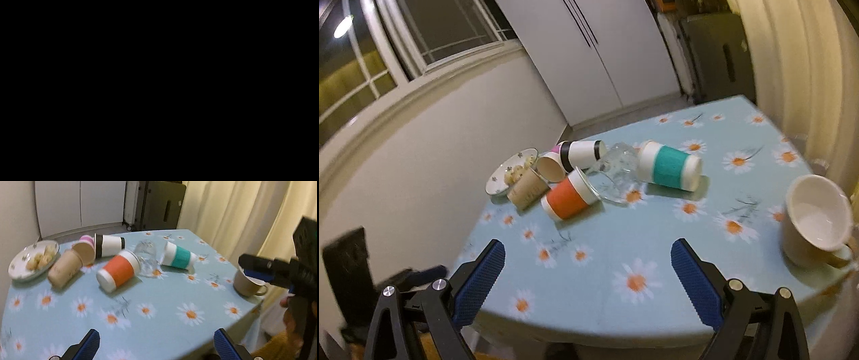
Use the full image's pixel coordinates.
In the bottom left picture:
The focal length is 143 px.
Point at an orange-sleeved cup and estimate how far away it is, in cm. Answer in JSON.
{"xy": [117, 271], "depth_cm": 29.6}
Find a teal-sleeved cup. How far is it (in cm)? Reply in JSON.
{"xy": [179, 256], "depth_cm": 38.5}
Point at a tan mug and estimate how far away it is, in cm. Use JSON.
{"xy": [246, 285], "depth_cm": 36.8}
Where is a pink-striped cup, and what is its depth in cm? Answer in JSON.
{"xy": [86, 243], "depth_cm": 32.9}
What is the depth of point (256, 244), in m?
0.73
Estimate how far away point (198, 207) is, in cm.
113.2
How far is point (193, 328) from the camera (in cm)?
28.3
